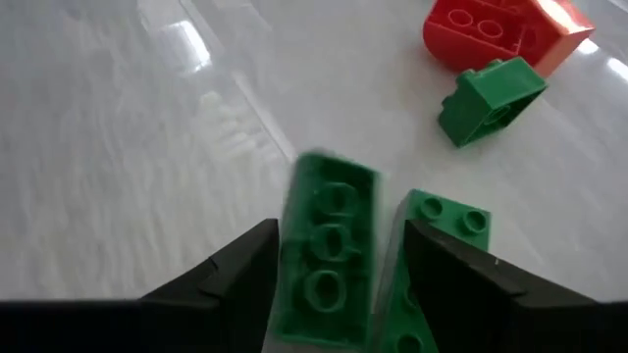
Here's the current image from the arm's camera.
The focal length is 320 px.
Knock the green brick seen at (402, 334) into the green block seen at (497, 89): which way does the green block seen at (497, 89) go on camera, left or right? Right.
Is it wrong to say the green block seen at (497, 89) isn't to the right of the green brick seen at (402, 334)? Yes.
